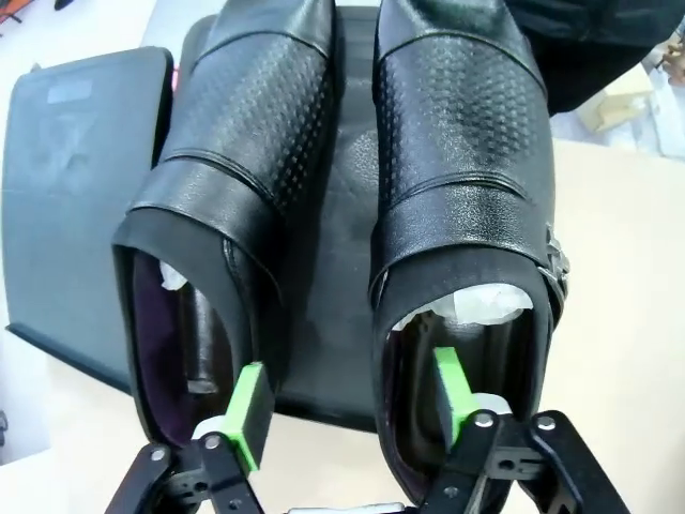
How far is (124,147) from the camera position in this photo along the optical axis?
0.224 metres

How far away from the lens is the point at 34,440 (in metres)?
1.407

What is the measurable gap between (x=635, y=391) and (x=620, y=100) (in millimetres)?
1074

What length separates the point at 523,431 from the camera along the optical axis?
9.2 centimetres

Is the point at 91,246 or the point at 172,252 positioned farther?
the point at 91,246

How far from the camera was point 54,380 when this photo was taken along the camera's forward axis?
1.136ft

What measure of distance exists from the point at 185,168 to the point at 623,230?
1.053 feet

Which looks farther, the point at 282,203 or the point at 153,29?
the point at 153,29

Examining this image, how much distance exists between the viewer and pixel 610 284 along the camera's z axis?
0.873 feet

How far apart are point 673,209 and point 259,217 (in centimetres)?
34.9

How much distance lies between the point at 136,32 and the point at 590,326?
209.3 centimetres

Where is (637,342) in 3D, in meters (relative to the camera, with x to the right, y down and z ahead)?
(0.246, 0.066, 0.258)

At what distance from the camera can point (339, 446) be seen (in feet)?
0.961

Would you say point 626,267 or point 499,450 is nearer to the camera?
point 499,450

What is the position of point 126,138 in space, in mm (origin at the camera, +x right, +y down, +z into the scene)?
(-147, -83, 222)

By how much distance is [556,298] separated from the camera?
121 millimetres

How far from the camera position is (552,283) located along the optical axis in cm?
11.6
